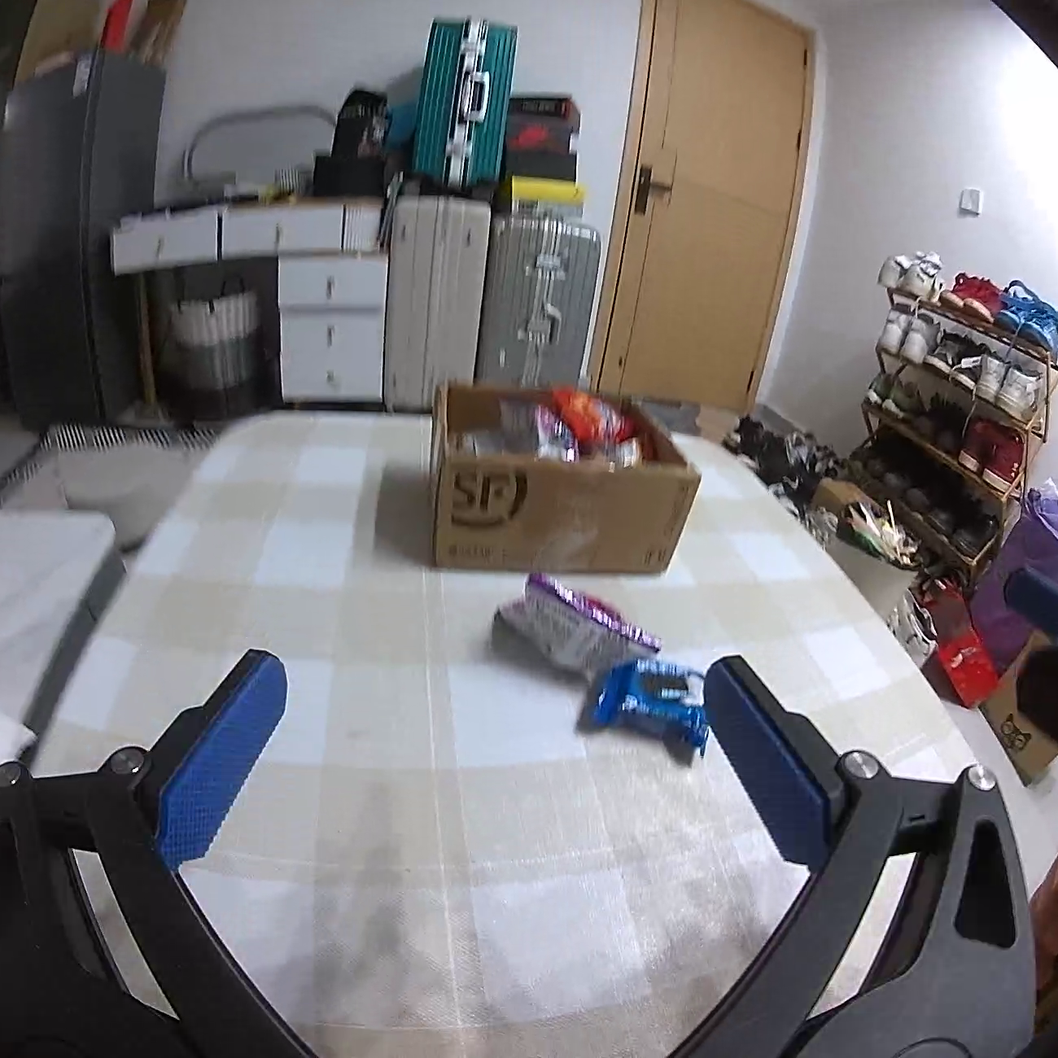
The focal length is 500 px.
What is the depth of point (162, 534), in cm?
43.3
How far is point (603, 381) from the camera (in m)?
2.747
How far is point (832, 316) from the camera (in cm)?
226.1
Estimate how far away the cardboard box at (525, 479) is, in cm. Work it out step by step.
Actual span ≈ 23.7 cm
Edge pixels: (431, 475), (698, 487)
Span in pixels = √((698 − 431)² + (487 − 475)²) = 267 px
Depth = focal length × actual span / span in pixels = 500 × 23.7 / 267 = 44.4 cm
